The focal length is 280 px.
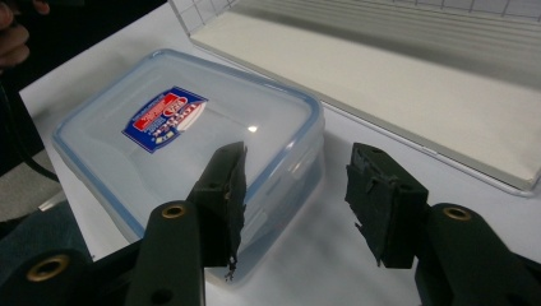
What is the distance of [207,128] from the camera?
17.4 centimetres

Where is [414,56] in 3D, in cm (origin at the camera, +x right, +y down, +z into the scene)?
(12.5, -8.4, 24.0)

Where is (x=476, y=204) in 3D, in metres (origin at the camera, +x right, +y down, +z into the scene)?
(0.125, 0.032, 0.167)

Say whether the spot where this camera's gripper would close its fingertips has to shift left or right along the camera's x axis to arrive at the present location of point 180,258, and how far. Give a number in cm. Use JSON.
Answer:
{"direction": "left", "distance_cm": 2.6}

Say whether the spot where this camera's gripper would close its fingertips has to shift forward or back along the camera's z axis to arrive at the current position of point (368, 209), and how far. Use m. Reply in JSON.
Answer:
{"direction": "back", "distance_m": 0.023}

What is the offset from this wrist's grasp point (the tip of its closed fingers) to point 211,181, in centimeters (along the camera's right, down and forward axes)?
(-2.5, 0.2, -3.5)

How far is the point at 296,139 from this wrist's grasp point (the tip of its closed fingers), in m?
0.041

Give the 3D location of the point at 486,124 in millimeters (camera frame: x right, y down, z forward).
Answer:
(144, -19, 183)

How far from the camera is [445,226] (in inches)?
2.51

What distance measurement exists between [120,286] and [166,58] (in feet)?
0.715

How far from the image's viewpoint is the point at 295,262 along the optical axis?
17.5cm

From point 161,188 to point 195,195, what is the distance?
93mm

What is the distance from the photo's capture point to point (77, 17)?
548 mm

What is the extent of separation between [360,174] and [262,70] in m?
0.223

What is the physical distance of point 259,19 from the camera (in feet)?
1.172

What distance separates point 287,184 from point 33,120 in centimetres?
41.2

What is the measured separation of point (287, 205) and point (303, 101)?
0.066m

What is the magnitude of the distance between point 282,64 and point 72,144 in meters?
0.198

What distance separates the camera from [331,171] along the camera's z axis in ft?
0.682

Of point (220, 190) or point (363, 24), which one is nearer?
point (220, 190)

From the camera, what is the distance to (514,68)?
0.670 feet

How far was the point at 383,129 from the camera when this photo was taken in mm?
212

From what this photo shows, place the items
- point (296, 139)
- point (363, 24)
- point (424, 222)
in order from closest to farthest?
point (424, 222)
point (296, 139)
point (363, 24)

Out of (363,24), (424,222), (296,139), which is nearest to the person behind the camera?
(424,222)

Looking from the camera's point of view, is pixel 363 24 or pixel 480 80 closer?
pixel 480 80

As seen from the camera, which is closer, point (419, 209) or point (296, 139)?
point (419, 209)

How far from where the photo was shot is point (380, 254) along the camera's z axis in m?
0.081
